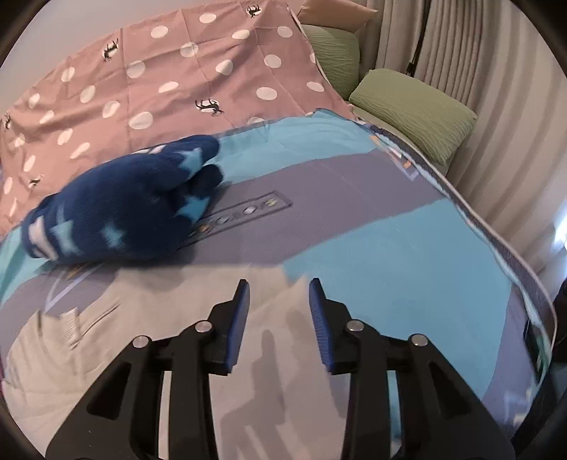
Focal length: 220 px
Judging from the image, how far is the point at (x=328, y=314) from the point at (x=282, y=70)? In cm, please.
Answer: ~82.8cm
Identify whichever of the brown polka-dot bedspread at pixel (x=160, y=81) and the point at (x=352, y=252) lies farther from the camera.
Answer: The brown polka-dot bedspread at pixel (x=160, y=81) is deeper.
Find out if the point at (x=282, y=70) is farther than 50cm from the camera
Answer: yep
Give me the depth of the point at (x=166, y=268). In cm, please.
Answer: Estimated at 17.5cm.
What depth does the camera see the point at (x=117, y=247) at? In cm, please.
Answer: About 14.5cm from the camera.
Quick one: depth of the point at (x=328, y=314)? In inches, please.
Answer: Around 3.5in.
